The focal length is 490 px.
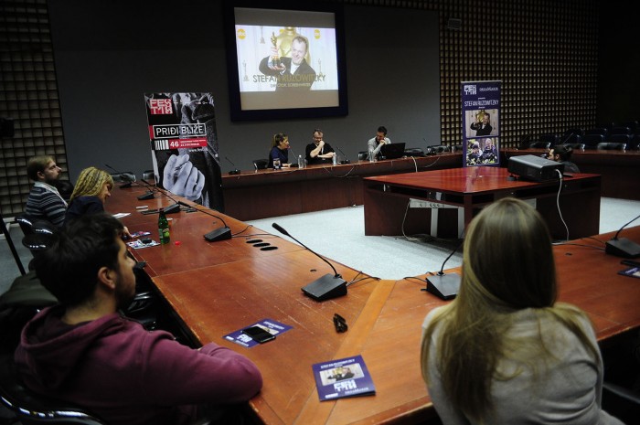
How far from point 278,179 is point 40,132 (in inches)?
135

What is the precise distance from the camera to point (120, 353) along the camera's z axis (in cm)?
102

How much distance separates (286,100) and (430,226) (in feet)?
13.5

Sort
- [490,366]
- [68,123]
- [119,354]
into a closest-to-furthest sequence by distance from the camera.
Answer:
[490,366], [119,354], [68,123]

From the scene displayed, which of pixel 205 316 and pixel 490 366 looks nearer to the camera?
pixel 490 366

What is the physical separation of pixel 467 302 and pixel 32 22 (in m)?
7.59

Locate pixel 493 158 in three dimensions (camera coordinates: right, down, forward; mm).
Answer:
(2415, -752, 6777)

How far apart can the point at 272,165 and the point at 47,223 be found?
422 centimetres

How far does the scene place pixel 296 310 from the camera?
1.71 meters

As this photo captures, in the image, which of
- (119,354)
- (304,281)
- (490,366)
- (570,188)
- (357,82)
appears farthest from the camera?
(357,82)

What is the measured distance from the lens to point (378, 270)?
13.0ft

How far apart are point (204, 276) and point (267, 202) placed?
4.42 metres

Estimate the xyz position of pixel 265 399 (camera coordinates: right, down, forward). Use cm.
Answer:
(-13, 44, 115)

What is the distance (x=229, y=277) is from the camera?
2.13 meters

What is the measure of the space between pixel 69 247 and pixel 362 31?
28.0 ft

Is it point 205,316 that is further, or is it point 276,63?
point 276,63

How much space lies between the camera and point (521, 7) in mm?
10422

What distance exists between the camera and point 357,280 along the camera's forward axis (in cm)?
201

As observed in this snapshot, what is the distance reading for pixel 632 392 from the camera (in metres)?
1.24

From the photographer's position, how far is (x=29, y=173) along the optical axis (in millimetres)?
3830

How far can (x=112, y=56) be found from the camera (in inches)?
280

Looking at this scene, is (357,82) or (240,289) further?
(357,82)

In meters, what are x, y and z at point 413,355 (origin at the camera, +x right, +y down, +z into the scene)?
(0.26, 0.39, 1.34)
